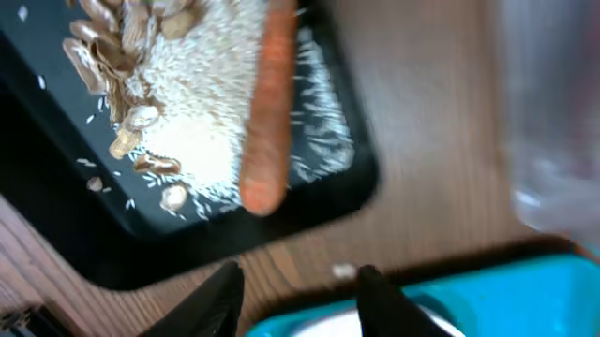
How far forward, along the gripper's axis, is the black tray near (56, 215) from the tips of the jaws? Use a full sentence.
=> The forward distance from the fingertips along the approach axis to the black tray near (56, 215) is 73mm.
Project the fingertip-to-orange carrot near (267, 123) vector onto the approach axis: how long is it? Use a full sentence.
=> In the pointing direction, the distance still to close between the jaws and the orange carrot near (267, 123) is 87mm.
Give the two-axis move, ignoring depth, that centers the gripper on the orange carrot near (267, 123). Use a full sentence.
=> Lining up the fingers on the orange carrot near (267, 123) means moving them 17mm to the left and 22mm up.
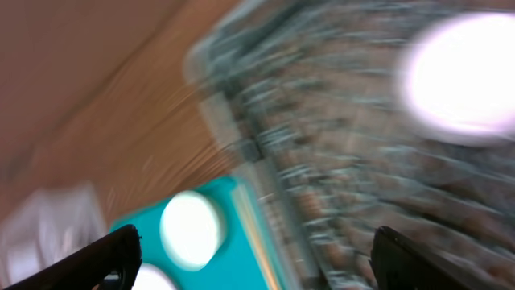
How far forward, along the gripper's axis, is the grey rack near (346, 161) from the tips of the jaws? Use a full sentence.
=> The forward distance from the fingertips along the approach axis to the grey rack near (346, 161) is 231mm.
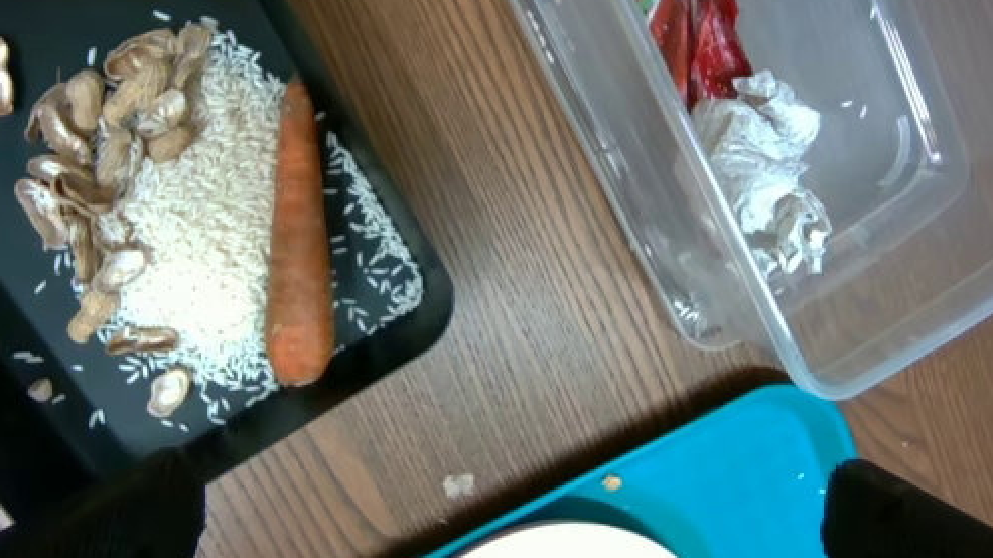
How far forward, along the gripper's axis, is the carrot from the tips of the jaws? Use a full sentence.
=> The forward distance from the fingertips along the approach axis to the carrot is 176mm.
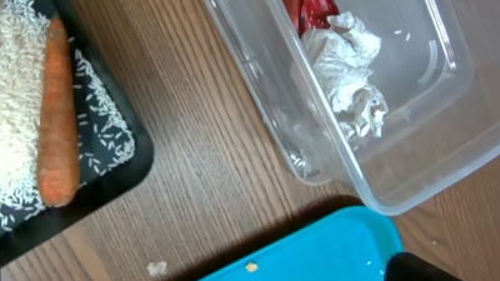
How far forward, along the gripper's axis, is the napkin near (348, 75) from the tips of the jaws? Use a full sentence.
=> The forward distance from the fingertips along the approach axis to the napkin is 175mm.
